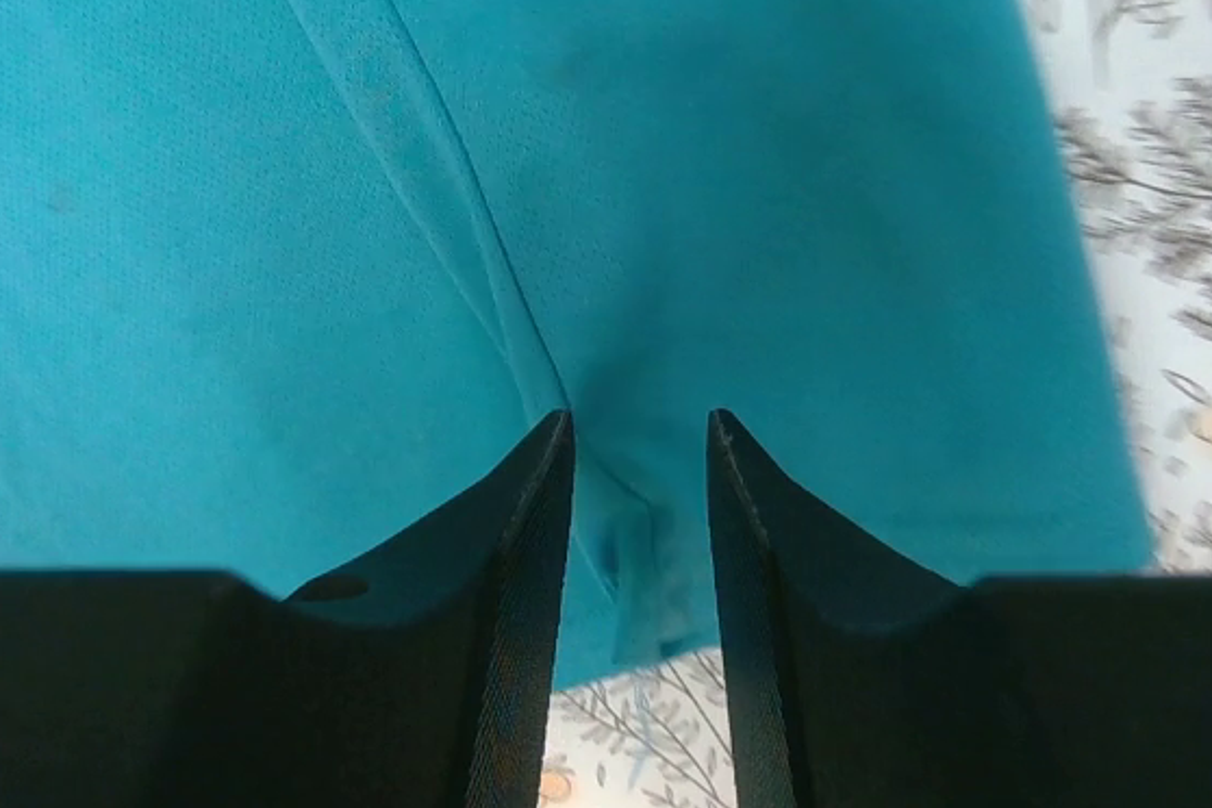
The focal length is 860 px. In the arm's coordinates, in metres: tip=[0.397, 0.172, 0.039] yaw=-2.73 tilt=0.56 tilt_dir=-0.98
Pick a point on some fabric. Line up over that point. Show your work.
Fabric: at (400, 122)
Going straight down, the gripper lands at: (654, 370)
Gap right in the picture ≈ -0.049 m
Gap up in the picture ≈ 0.050 m
Picture right, in the arm's axes = (cos(yaw), sin(yaw)) = (cos(-2.73), sin(-2.73)) = (-0.916, -0.400)
Picture up, in the arm's axes = (-sin(yaw), cos(yaw)) = (0.400, -0.916)
Move = gap right × picture right + gap up × picture up = -0.049 × (-0.916, -0.400) + 0.050 × (0.400, -0.916) = (0.065, -0.026) m
Goal = tip + move = (0.397, 0.172) + (0.065, -0.026) = (0.462, 0.146) m
Distance to move = √(0.065² + (-0.026)²) = 0.070 m
Lined up already (within 0.02 m)? 0.070 ≥ 0.02, so no
